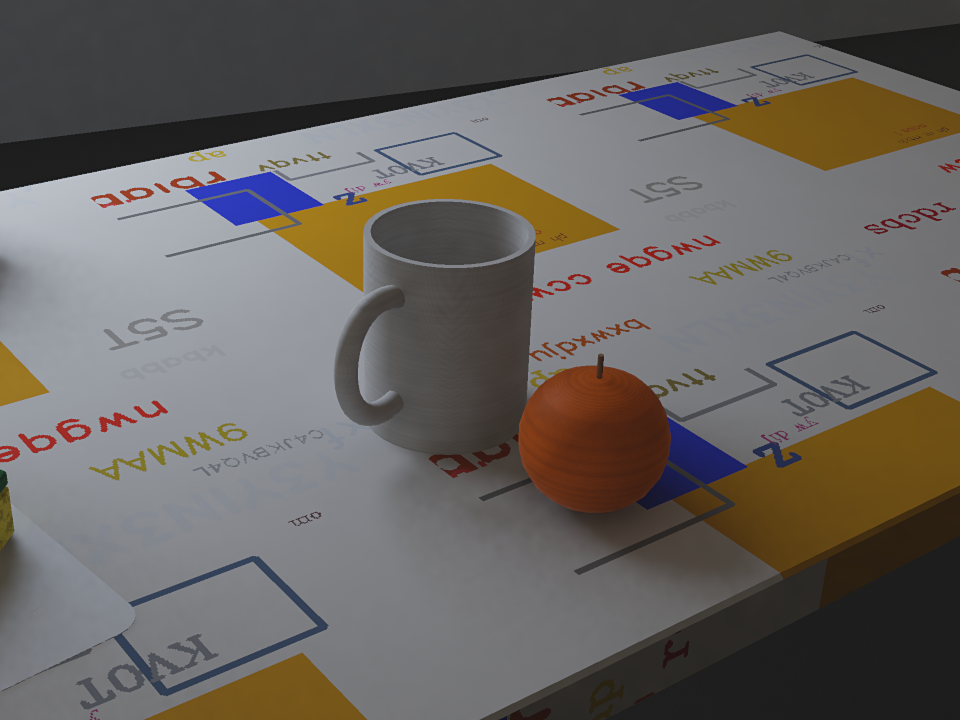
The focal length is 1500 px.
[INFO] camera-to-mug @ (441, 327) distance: 62.4 centimeters
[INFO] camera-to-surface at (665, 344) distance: 75.3 centimeters
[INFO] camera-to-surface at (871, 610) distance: 186.2 centimeters
